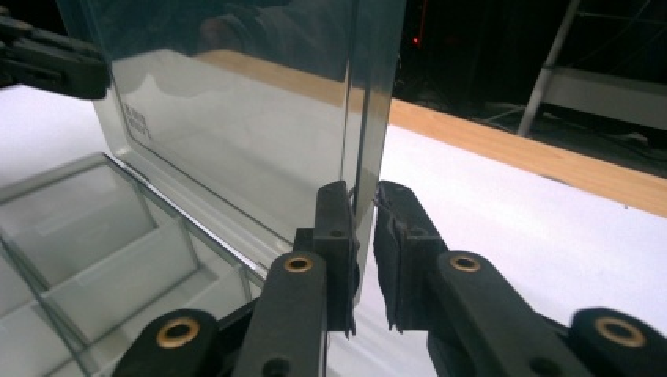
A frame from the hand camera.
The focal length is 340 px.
nearest pick (the lid at (236,118), the spot at pixel (401,299)):
The spot at pixel (401,299).
nearest pick (the spot at pixel (611,106), the spot at pixel (120,330)):
The spot at pixel (120,330).
nearest pick (the spot at pixel (375,297), the spot at pixel (434,47)):
The spot at pixel (375,297).
nearest pick (the spot at pixel (198,231), the spot at pixel (626,134)):
The spot at pixel (198,231).
range the lid at (236,118) to the spot at pixel (120,330):
12cm.
